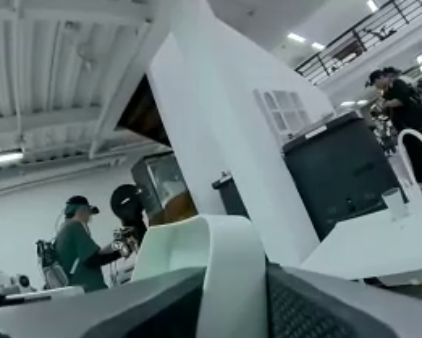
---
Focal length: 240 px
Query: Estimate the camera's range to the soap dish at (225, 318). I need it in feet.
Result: 0.3 ft
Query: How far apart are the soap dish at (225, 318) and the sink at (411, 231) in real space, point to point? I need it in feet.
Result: 3.1 ft
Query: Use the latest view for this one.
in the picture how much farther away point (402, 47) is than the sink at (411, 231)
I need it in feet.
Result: 10.9 ft
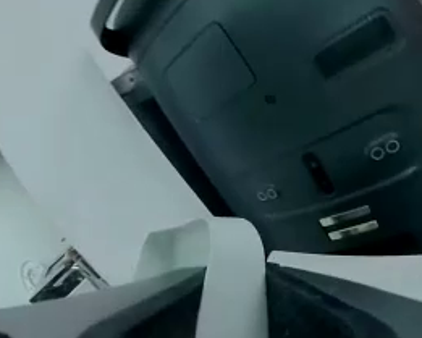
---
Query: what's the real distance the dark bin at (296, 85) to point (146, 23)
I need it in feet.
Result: 1.0 ft
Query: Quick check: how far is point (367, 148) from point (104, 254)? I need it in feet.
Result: 1.6 ft
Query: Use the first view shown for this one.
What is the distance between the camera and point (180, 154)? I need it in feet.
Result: 7.2 ft
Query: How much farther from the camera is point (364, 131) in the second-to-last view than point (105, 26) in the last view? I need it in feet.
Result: 2.5 ft
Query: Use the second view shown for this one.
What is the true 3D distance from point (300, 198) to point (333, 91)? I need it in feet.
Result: 0.7 ft
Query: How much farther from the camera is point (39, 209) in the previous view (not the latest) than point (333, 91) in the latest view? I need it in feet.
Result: 10.5 ft
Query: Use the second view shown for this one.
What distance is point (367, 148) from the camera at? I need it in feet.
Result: 1.1 ft
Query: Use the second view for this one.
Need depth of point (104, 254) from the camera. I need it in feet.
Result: 1.5 ft
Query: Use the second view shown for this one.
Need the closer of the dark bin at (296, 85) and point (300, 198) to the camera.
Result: the dark bin at (296, 85)
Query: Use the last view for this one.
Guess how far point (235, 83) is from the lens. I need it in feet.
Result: 1.2 ft
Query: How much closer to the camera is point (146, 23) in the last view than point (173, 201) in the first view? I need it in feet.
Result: 5.8 ft
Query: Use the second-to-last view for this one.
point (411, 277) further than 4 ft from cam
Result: no
